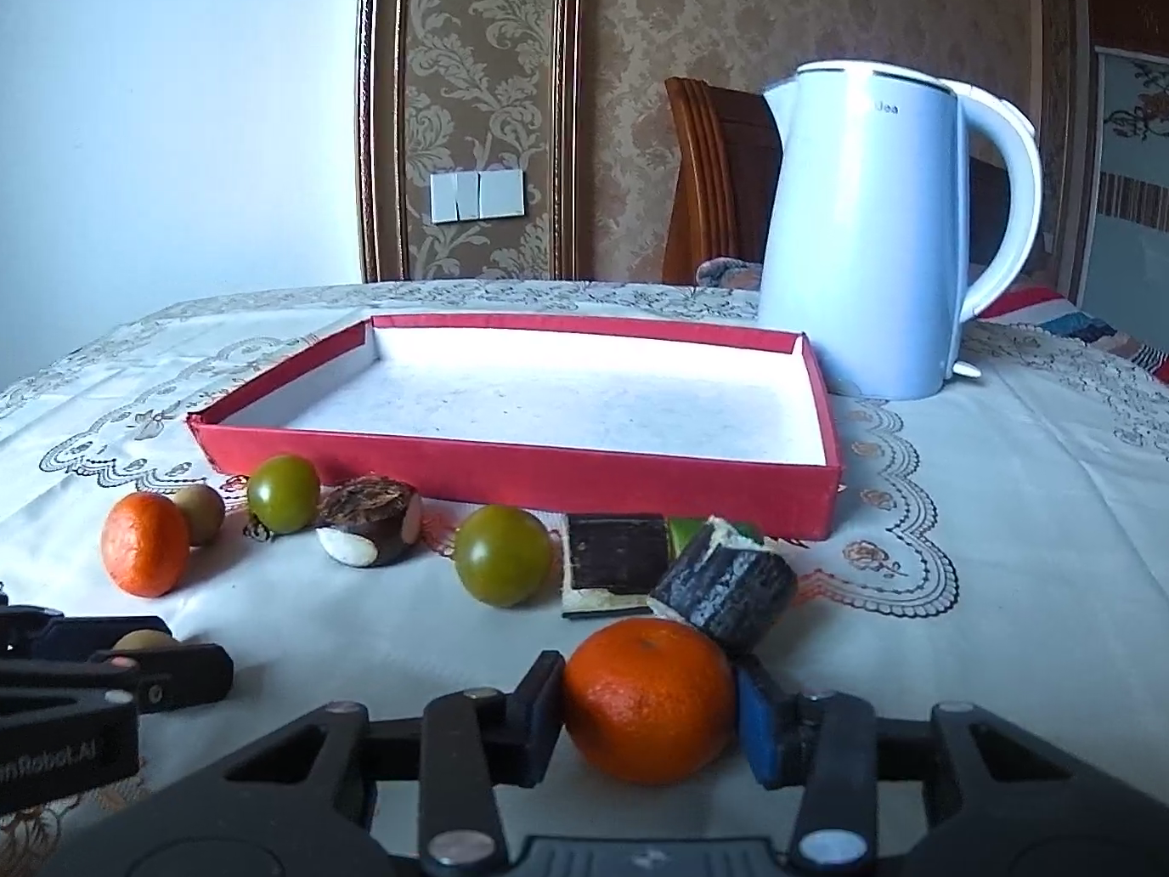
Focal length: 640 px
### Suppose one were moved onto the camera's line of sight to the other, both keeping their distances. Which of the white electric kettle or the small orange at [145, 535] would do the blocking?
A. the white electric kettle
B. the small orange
B.

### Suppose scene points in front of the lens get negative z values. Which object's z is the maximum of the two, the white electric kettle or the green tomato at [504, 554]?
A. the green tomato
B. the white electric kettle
A.

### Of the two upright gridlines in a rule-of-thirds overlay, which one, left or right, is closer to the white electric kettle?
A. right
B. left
A.

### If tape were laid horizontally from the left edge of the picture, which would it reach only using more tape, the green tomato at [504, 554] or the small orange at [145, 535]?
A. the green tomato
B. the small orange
A.

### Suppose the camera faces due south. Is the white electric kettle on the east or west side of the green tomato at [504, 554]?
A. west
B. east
A.

